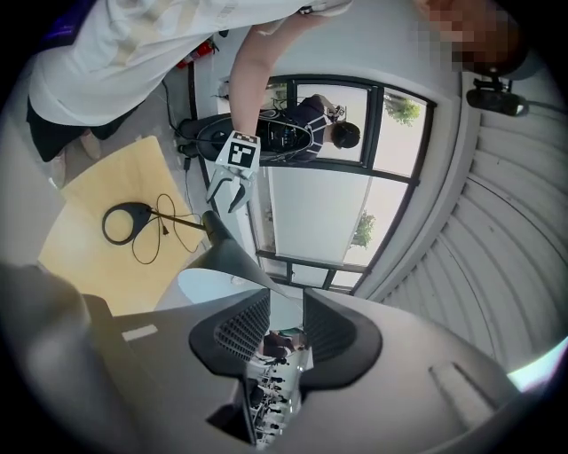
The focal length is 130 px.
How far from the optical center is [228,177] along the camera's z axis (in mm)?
306

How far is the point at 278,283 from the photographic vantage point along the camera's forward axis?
2.975 m

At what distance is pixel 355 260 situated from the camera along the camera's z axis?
7.224ft

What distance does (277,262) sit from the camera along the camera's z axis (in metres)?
2.708

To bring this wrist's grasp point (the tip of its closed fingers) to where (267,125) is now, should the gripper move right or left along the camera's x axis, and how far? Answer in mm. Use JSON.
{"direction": "left", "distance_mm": 113}

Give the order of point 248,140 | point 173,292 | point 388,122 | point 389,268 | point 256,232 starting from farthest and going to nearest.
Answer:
1. point 256,232
2. point 389,268
3. point 173,292
4. point 388,122
5. point 248,140

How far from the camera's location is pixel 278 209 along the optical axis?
1.997 metres

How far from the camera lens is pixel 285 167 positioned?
152.5cm

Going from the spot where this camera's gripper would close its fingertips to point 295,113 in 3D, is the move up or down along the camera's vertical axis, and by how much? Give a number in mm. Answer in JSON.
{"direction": "up", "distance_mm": 734}

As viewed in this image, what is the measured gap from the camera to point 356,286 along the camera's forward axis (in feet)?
8.472

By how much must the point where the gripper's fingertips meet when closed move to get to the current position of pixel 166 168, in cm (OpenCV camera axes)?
(-52.8, -30.2, 35.0)

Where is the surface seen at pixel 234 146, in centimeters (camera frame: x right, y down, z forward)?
(-10.4, -15.7, 24.2)

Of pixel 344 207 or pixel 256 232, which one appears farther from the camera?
pixel 256 232

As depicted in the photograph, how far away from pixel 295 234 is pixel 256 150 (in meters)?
1.959

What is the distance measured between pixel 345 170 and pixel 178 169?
1.828 metres

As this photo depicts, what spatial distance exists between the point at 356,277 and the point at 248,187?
2887 millimetres

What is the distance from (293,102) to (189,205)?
64.98 inches

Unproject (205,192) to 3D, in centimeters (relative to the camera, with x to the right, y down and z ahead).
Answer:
(-111.0, -42.4, 166.8)

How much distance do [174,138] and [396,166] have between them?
2.428 meters

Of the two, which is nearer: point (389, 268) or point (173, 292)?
point (173, 292)

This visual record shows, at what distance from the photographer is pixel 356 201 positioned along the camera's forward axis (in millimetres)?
1607

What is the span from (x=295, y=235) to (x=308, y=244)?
0.913 ft

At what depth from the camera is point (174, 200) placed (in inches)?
21.01

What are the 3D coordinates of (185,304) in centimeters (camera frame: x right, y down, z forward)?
(-132.0, 107.5, 136.7)

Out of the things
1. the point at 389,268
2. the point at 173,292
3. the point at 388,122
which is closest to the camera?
the point at 388,122

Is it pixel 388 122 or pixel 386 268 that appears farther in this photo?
pixel 386 268

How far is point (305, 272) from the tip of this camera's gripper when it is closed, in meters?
2.745
